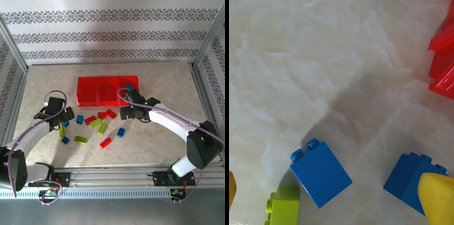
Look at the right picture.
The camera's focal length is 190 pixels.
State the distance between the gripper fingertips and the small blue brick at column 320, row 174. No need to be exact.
4 cm.
